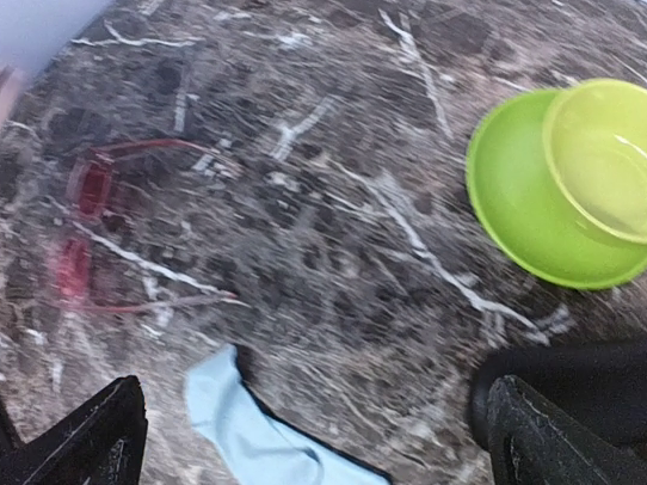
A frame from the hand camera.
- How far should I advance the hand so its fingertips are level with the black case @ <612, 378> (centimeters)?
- 4.4 cm or so.
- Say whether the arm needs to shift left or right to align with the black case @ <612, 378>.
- My answer: right.
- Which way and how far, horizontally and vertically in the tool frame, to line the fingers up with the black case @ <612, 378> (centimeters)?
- The gripper should go 15.6 cm right and 6.7 cm down.
